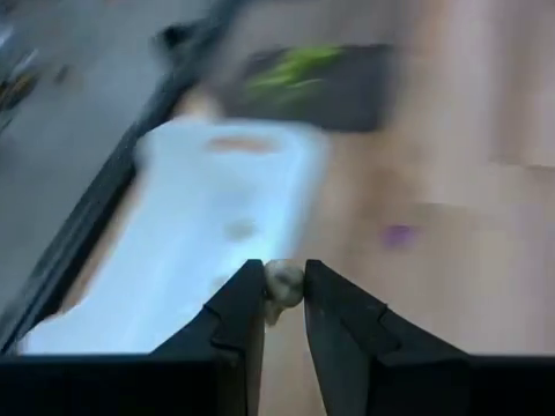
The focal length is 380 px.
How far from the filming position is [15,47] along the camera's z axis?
2717mm

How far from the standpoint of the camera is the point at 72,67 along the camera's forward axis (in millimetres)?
2327

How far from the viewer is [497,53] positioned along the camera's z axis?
353mm

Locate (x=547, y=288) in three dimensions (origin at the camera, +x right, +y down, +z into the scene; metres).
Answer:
(0.164, 0.049, 0.238)

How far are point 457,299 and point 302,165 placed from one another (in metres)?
0.131

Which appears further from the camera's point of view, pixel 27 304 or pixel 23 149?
pixel 23 149

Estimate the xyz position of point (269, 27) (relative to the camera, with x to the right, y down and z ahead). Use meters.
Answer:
(-0.010, -0.220, 0.456)

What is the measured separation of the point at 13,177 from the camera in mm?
1874

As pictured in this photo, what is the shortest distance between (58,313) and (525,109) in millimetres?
423

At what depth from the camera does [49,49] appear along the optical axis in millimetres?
2563

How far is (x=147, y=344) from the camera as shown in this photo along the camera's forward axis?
0.272 metres

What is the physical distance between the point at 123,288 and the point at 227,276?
0.079 m

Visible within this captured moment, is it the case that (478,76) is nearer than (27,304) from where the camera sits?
No

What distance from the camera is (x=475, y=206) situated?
0.911 ft

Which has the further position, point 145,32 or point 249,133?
point 145,32

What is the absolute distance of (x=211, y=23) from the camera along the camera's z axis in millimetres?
463

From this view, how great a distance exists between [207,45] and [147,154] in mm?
224
